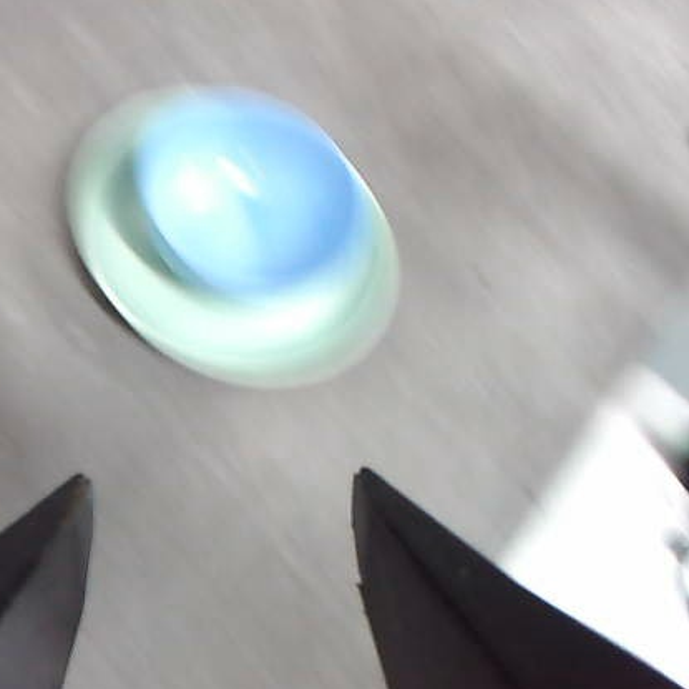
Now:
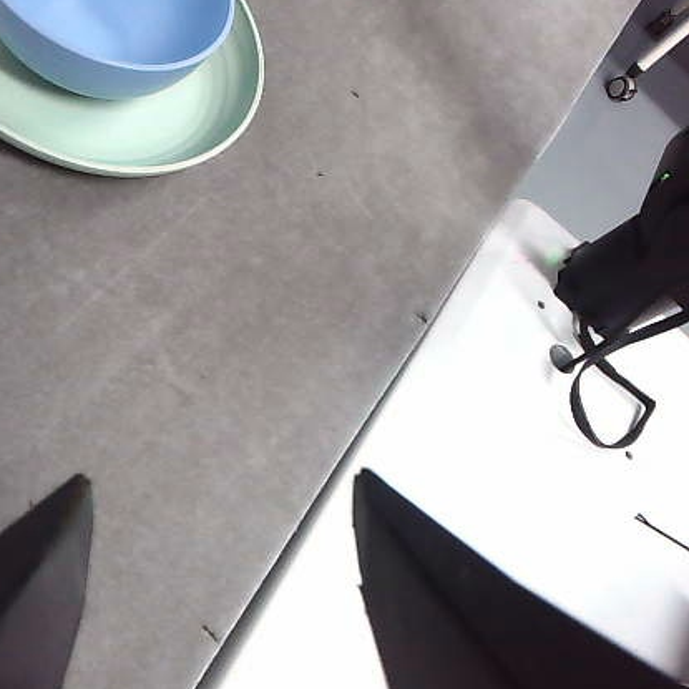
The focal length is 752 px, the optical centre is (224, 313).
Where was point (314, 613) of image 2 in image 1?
out of view
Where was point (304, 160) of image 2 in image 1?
[426, 343]
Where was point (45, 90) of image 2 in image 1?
[192, 293]
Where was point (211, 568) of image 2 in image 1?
out of view
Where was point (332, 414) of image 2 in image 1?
hidden
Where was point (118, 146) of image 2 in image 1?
[254, 341]
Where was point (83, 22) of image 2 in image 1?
[229, 223]
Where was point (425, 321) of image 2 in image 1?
[544, 510]
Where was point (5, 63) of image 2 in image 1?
[161, 268]
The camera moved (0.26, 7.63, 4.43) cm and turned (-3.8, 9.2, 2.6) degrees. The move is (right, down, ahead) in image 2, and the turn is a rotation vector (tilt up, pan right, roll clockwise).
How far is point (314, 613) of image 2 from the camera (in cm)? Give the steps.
Match in image 1: out of view, so can't triangulate
Estimated depth ≈ 34.5 cm
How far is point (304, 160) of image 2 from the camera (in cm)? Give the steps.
Match in image 1: (426, 343)
Lens distortion: small
Corrected for the turn = (426, 343) rotated by (3.8, -9.2, -2.6) degrees = (301, 287)
Disparity in y = 287 − 160 = 127 px
Pixels from centre = 287 − 313 = -26 px
Depth = (focal length × move down − pixels from centre × move ahead) ÷ disparity = (752 × 7.63 − (-26) × 4.43) ÷ 127 = (5737.76 − (-115.18)) ÷ 127 = 5852.94 ÷ 127 = 46.1 cm
